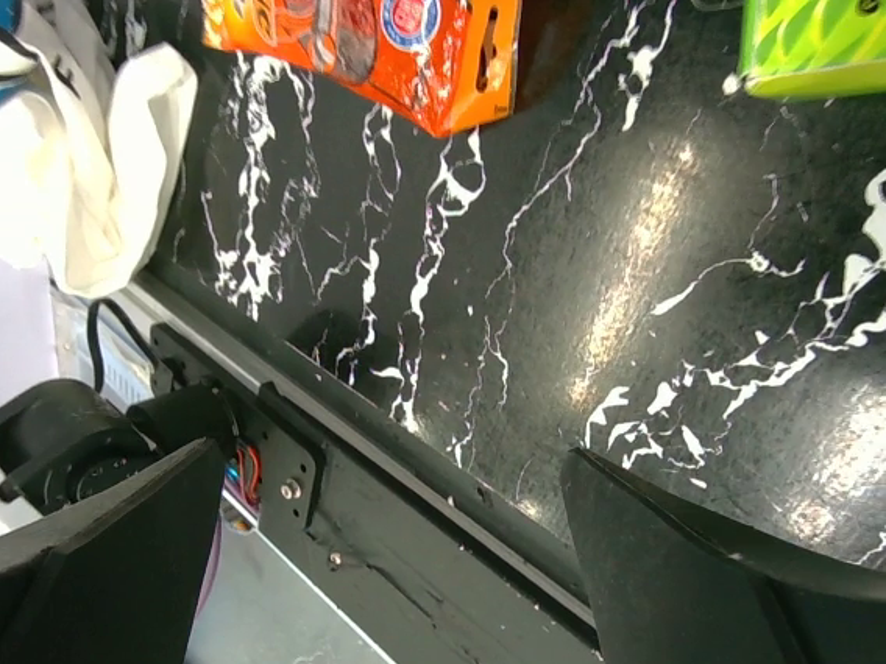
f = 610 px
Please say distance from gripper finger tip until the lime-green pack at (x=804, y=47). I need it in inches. Approx. 5.3 in
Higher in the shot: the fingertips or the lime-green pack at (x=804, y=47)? The lime-green pack at (x=804, y=47)
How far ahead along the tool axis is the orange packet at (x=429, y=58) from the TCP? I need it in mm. Approx. 169 mm
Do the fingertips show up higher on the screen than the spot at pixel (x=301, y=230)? No
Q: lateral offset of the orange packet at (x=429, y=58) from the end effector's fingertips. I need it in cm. 1.7 cm to the right
